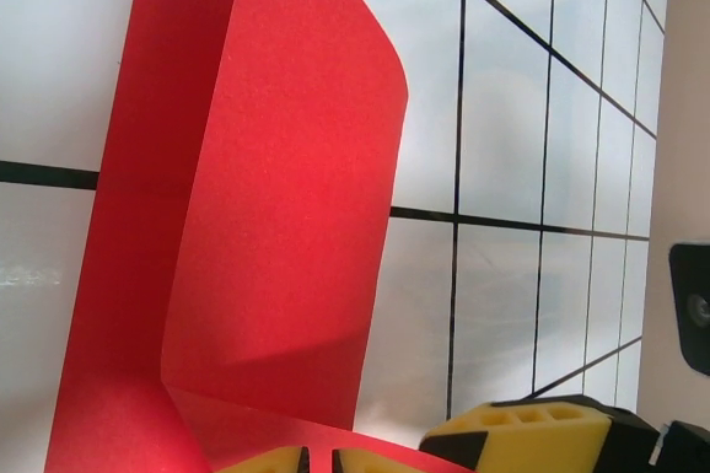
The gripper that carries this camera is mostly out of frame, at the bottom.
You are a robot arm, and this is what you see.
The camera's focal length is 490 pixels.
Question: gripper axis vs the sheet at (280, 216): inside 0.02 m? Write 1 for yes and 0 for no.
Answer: 0

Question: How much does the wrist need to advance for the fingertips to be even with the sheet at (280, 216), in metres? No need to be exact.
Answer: 0.06

